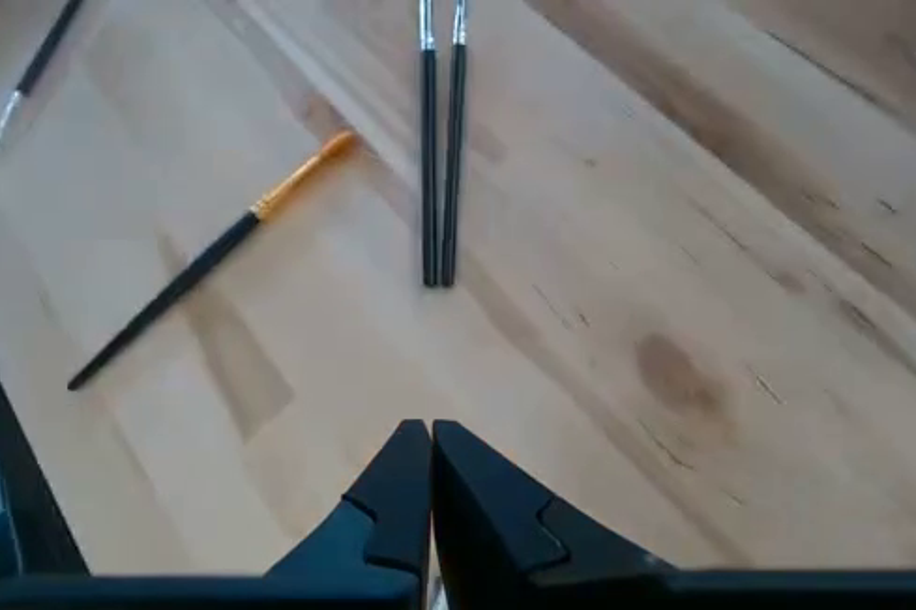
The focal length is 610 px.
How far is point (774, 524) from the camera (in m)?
0.192
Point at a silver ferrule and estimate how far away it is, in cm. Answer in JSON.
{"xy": [428, 45], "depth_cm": 26.2}
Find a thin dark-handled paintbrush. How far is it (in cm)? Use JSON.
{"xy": [223, 246], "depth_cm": 28.2}
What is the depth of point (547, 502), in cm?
7.1
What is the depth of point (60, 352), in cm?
30.9
